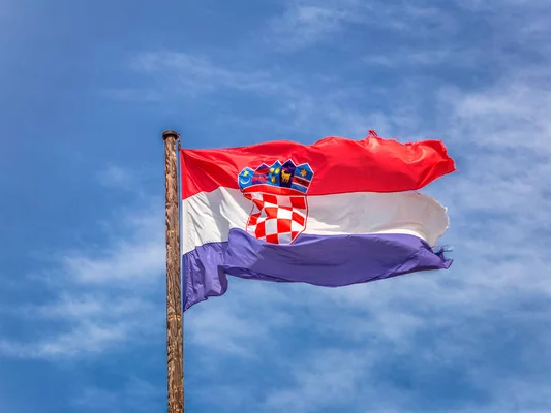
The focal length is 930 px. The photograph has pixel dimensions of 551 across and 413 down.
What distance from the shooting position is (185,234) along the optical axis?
18715 mm

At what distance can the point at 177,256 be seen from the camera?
1656 cm

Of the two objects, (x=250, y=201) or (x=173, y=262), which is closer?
(x=173, y=262)

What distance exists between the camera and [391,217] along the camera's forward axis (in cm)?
2028

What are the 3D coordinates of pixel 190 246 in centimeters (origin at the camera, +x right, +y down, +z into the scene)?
(-169, 79, 1853)

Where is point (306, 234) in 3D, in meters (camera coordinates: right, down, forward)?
(0.65, 0.60, 19.57)

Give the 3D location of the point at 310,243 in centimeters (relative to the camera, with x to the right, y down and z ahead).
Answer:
(73, 77, 1942)

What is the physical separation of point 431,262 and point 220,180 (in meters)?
4.81

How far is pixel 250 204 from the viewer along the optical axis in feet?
63.8

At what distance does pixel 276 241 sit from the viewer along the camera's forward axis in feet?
62.5

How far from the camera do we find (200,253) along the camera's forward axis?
1844 cm

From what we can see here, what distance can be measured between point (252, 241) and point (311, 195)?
2.11m

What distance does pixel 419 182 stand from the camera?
20.6 meters

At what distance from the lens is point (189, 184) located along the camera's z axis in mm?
19480

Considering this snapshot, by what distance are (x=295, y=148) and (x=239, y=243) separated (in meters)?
2.86

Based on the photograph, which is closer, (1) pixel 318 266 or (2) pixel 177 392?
(2) pixel 177 392

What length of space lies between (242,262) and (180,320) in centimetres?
271

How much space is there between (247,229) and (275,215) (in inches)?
30.6

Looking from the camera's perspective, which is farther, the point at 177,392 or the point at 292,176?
the point at 292,176

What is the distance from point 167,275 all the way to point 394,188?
6439mm

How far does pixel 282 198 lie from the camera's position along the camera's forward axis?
1980 centimetres
